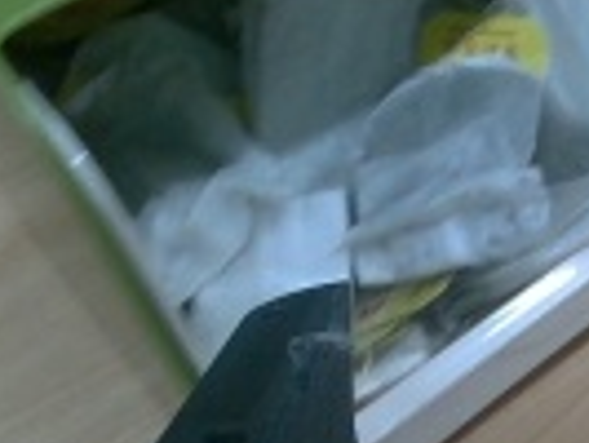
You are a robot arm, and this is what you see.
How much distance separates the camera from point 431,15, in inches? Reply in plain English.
Point 431,15 lies at roughly 8.5 in from the camera.
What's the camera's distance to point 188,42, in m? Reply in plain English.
The distance from the camera to point 188,42 is 0.219 m.
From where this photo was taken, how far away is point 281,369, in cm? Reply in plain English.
From the viewpoint of this photo, point 281,369 is 8.9 cm away.
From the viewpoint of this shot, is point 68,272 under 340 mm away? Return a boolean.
True
